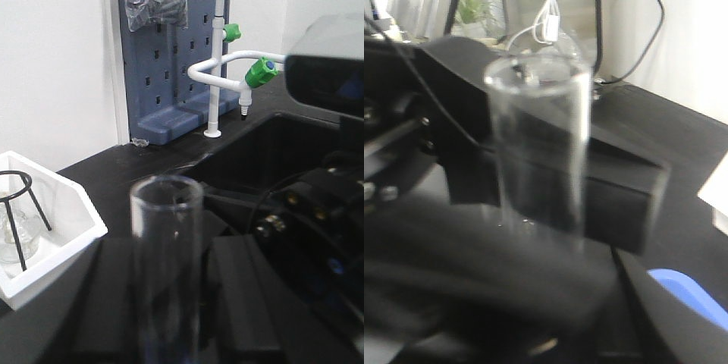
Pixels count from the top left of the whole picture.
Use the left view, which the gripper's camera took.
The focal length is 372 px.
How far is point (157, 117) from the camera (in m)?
0.927
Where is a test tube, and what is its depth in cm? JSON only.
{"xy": [167, 258], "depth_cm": 9.6}
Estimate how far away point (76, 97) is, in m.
0.776
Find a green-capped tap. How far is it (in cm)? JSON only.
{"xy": [260, 73], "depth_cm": 65.4}
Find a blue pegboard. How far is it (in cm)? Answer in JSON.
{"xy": [171, 69], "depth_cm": 93.7}
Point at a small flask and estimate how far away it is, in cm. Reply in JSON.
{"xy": [7, 230], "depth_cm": 51.6}
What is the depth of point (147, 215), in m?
0.094
